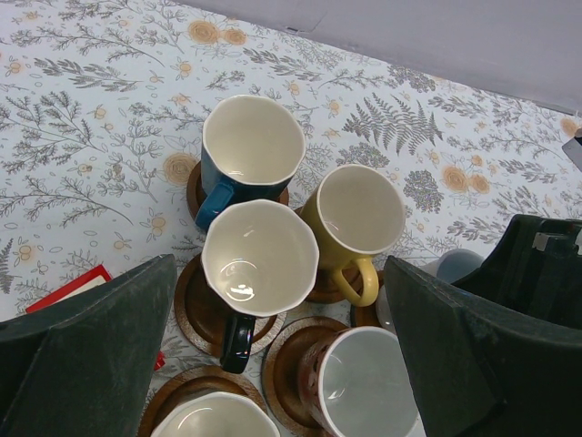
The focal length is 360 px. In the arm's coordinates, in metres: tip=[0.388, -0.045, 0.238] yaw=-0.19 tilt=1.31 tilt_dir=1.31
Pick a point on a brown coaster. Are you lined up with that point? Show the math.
Brown coaster: at (203, 313)
Spot straight below the gripper: (240, 306)
Offset right in the picture ~ -0.017 m
Offset up in the picture ~ 0.012 m
Picture right, in the arm's axes = (cos(yaw), sin(yaw)) = (cos(-0.19), sin(-0.19)) = (0.982, -0.189)
Picture up, in the arm's axes = (-sin(yaw), cos(yaw)) = (0.189, 0.982)
Move = offset right * picture right + offset up * picture up = -0.017 * (0.982, -0.189) + 0.012 * (0.189, 0.982) = (-0.014, 0.015) m
Goal = tip + move = (0.388, -0.045) + (-0.014, 0.015) = (0.374, -0.030) m
Distance to move = sqrt((-0.014)**2 + 0.015**2) = 0.021 m
Lined up (within 0.02 m)? 0.021 >= 0.02, so no
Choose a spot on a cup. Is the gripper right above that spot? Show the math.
Cup: at (253, 140)
Spot straight below the gripper: (240, 306)
Offset right in the picture ~ 0.006 m
Offset up in the picture ~ 0.148 m
Picture right, in the arm's axes = (cos(yaw), sin(yaw)) = (cos(-0.19), sin(-0.19)) = (0.982, -0.189)
Picture up, in the arm's axes = (-sin(yaw), cos(yaw)) = (0.189, 0.982)
Move = offset right * picture right + offset up * picture up = 0.006 * (0.982, -0.189) + 0.148 * (0.189, 0.982) = (0.034, 0.144) m
Goal = tip + move = (0.388, -0.045) + (0.034, 0.144) = (0.422, 0.099) m
Distance to move = sqrt(0.034**2 + 0.144**2) = 0.148 m
Lined up (within 0.02 m)? 0.148 >= 0.02, so no
